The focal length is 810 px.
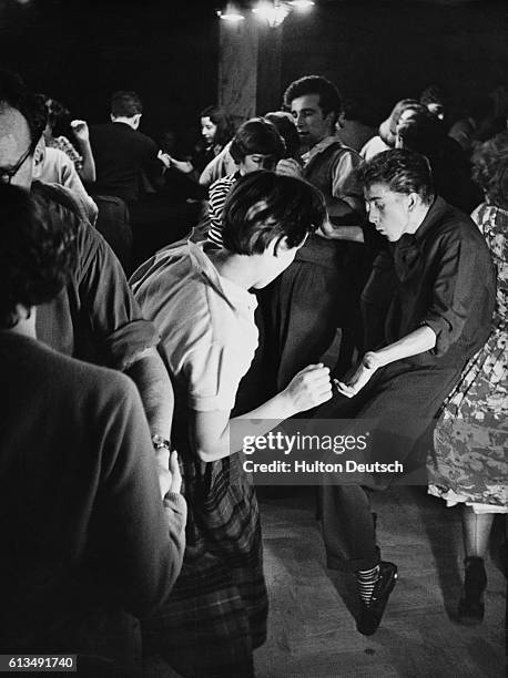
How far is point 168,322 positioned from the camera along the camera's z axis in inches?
73.4

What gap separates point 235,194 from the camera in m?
1.91

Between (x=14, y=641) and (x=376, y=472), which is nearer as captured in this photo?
(x=14, y=641)

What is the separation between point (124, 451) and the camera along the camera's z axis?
54.4 inches

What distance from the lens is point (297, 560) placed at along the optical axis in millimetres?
2262

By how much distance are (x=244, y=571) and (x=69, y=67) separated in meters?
1.37

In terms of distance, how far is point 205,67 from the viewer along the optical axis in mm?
2084

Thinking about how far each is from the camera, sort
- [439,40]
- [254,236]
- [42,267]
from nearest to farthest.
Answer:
[42,267] < [254,236] < [439,40]

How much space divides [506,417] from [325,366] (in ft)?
2.06

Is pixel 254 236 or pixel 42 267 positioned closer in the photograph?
pixel 42 267

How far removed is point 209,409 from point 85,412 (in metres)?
0.55

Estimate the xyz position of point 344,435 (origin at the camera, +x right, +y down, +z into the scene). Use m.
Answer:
(0.25, 0.26, 2.21)

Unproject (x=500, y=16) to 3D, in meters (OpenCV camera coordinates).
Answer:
(0.68, -0.90, 2.25)

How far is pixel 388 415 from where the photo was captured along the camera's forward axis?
224 centimetres

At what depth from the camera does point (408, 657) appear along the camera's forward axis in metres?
2.27

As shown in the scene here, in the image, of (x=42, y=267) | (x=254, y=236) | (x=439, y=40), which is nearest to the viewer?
(x=42, y=267)

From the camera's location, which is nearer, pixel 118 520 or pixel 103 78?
pixel 118 520

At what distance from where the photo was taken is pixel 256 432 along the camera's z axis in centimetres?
209

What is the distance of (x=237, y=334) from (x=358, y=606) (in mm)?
919

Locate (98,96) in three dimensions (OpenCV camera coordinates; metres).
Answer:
(-0.40, -0.61, 2.06)

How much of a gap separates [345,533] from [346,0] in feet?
4.76

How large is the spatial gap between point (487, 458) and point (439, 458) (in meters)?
0.16

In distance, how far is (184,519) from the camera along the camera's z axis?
1713mm
